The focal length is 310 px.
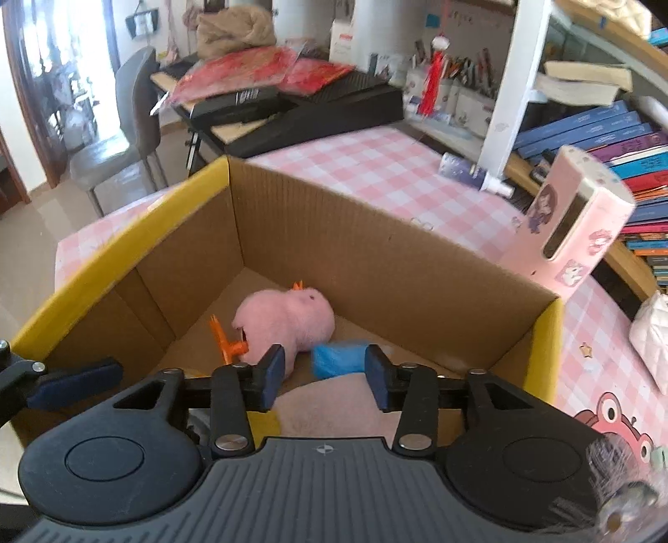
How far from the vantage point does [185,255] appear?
0.21 meters

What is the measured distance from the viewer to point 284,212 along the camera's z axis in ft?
0.69

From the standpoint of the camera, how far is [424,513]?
0.04 m

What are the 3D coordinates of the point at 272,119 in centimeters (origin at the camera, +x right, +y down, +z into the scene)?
(-8.4, -26.0, 45.9)

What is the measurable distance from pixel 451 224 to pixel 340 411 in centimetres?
27.9

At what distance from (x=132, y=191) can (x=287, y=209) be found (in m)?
1.86

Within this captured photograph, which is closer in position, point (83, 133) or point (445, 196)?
point (445, 196)

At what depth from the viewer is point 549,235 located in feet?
0.64

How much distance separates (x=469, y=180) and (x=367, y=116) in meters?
0.23

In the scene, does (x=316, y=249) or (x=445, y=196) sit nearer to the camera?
(x=316, y=249)

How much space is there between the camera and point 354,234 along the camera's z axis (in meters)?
0.19

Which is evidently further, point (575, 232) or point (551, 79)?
point (551, 79)

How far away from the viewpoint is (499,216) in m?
0.37

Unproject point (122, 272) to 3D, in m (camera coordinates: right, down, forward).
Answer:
(-0.119, -0.003, 0.157)

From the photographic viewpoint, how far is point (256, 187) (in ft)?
0.68

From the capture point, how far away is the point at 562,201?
0.18 metres

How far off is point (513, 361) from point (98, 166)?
147.7cm
